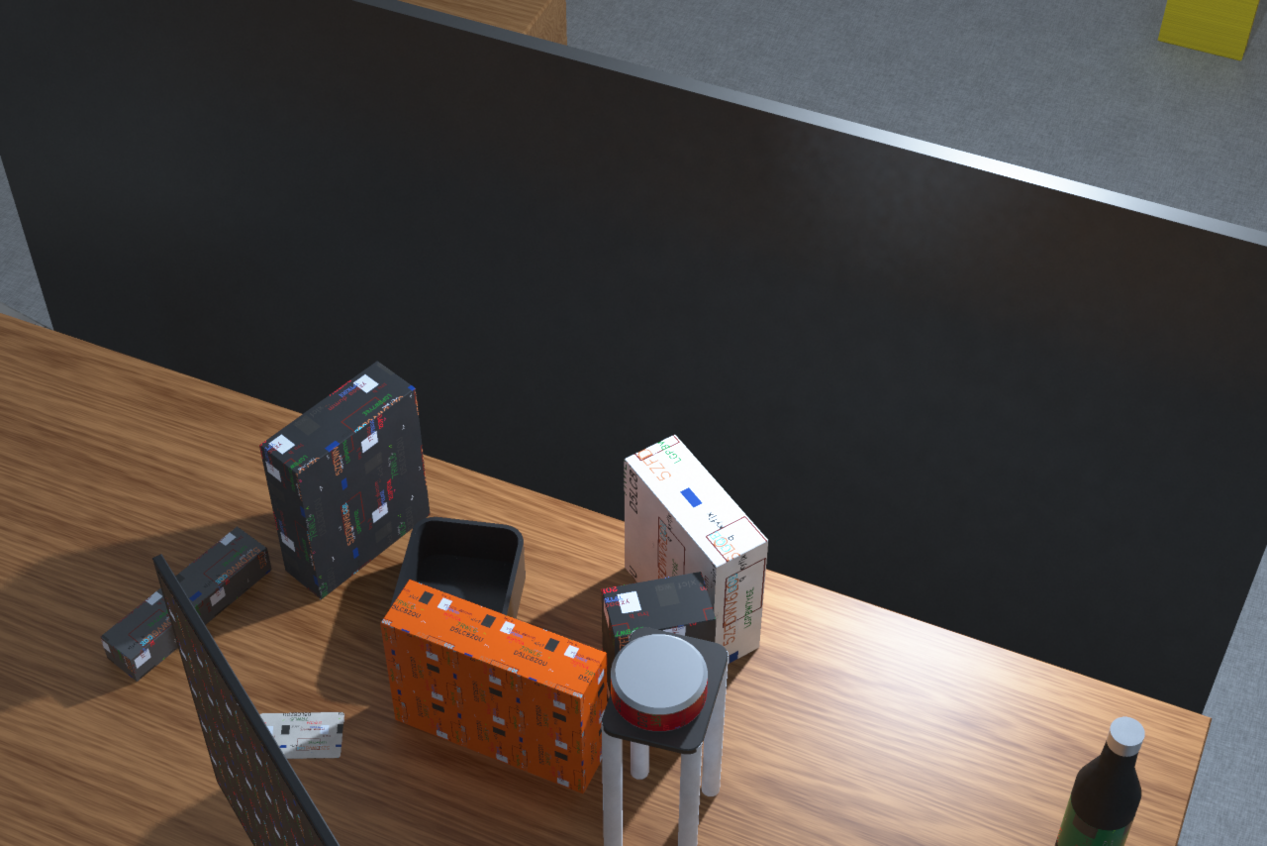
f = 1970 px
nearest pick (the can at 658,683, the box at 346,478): can
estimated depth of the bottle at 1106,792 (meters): 1.76
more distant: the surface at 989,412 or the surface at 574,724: surface at 989,412
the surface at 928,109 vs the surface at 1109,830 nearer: surface at 1109,830
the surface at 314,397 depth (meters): 2.77
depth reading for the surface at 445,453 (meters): 2.73
